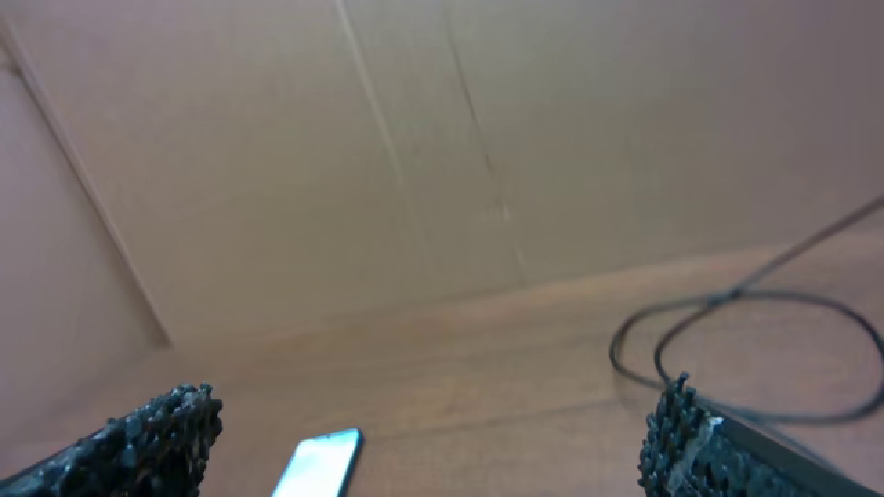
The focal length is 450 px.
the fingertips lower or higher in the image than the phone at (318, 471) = higher
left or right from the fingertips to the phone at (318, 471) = left
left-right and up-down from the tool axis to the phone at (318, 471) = left 116 mm and down 302 mm
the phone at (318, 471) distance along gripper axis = 226 mm
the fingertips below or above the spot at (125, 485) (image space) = above
